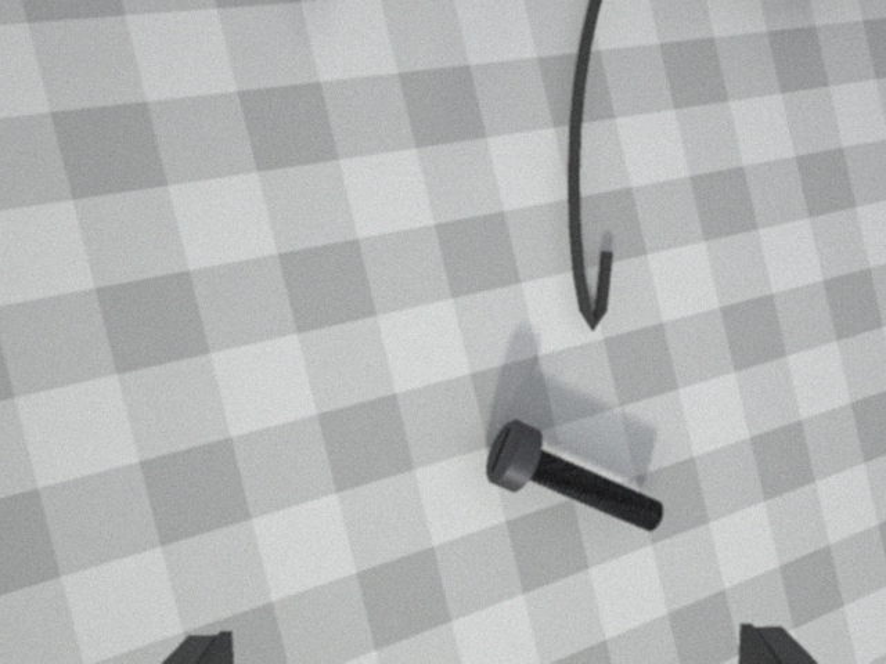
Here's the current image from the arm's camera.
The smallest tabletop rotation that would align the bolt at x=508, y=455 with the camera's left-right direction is 24 deg.
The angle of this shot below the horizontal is 75 deg.
